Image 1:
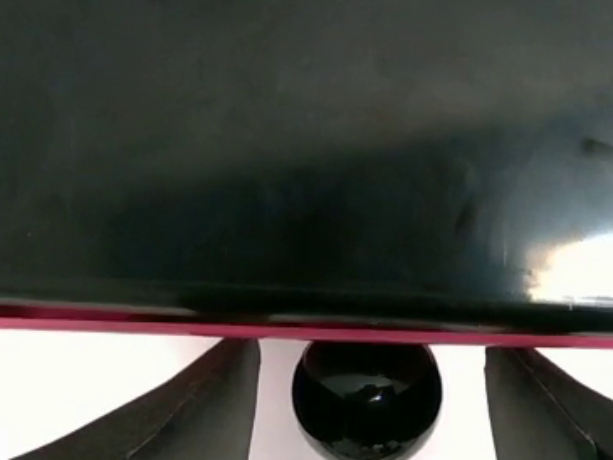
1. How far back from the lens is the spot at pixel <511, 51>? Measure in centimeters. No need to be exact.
about 10 centimetres
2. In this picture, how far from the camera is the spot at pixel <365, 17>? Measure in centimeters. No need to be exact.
about 11 centimetres
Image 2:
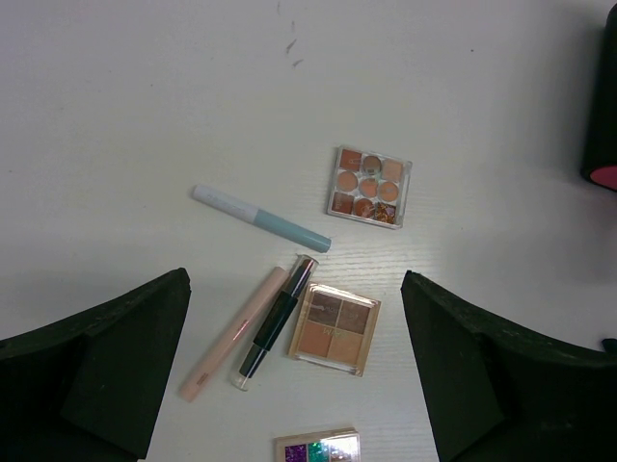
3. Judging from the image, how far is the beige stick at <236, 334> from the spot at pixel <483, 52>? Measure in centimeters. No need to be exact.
about 37 centimetres
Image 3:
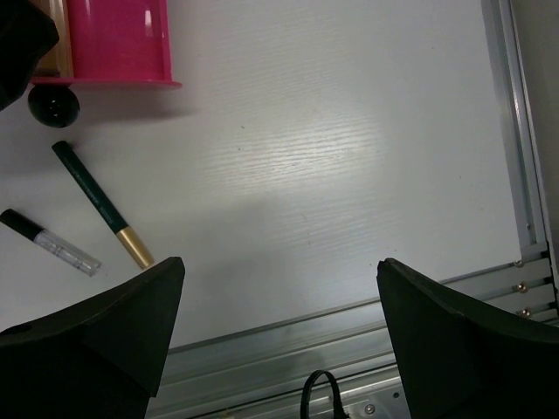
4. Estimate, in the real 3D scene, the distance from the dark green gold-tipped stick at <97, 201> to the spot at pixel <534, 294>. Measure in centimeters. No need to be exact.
about 45 centimetres
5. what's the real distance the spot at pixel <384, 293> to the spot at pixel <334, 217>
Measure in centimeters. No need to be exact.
about 19 centimetres
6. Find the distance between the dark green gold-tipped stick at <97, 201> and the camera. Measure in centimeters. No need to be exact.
about 30 centimetres
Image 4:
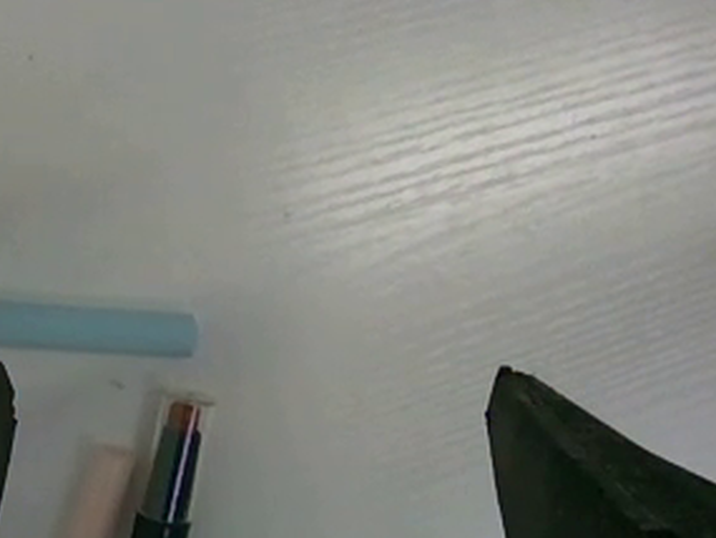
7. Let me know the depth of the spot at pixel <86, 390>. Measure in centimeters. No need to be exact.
about 29 centimetres
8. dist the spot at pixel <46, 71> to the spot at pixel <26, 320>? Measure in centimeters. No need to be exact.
about 7 centimetres
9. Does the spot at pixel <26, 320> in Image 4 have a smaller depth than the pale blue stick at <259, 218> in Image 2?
yep
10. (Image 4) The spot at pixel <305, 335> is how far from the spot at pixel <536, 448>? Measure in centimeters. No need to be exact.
about 18 centimetres
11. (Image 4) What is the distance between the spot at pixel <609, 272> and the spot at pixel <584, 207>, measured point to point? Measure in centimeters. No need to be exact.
about 2 centimetres
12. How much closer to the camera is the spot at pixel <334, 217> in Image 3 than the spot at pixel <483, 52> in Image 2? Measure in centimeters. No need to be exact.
6 centimetres
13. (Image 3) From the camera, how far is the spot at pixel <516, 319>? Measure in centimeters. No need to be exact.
about 8 centimetres
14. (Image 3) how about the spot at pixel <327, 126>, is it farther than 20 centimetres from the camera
yep
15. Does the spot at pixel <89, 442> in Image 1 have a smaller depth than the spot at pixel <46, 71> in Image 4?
yep
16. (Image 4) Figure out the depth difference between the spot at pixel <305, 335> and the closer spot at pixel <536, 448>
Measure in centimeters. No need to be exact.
about 18 centimetres
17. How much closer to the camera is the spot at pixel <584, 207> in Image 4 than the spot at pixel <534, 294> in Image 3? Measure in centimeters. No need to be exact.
6 centimetres
